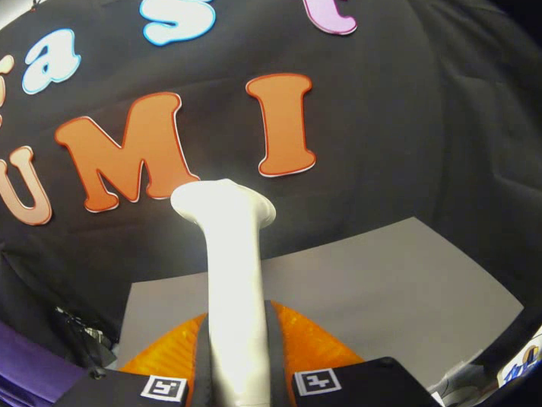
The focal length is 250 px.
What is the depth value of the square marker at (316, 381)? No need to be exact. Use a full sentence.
The distance between the lens and the square marker at (316, 381) is 6 centimetres.
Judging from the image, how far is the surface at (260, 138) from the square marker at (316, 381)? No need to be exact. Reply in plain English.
Straight-line distance, the surface at (260, 138) to the square marker at (316, 381): 63 centimetres.
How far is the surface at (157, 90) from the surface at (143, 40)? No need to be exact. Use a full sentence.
Measured point to point, the surface at (157, 90) and the surface at (143, 40) are 18 centimetres apart.
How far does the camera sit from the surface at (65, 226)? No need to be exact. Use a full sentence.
The distance between the camera and the surface at (65, 226) comes out to 62 centimetres.
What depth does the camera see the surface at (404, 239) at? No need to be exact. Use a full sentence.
The surface at (404, 239) sits 40 centimetres from the camera.
